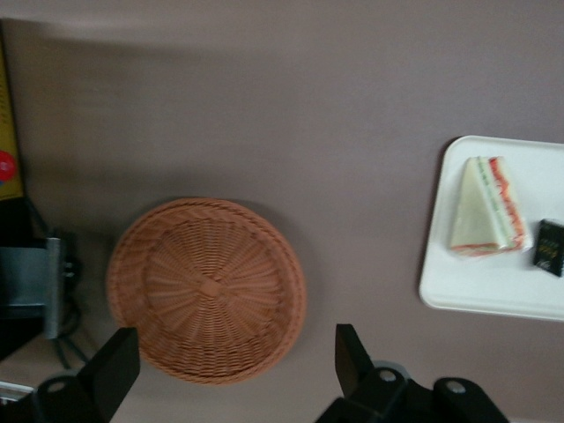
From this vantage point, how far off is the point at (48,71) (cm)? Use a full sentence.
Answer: From the viewpoint of this photo, the point at (48,71) is 49.4 cm away.
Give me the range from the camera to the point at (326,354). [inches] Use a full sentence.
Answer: The point at (326,354) has a depth from the camera of 22.3 in.
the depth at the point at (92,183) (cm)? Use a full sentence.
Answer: Measured from the camera, the point at (92,183) is 52.4 cm away.
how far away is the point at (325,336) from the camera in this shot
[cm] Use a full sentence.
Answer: The camera is separated from the point at (325,336) by 56.0 cm.
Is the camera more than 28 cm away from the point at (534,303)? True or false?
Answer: True
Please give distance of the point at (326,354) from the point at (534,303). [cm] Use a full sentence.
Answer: The Euclidean distance from the point at (326,354) to the point at (534,303) measures 33.6 cm.
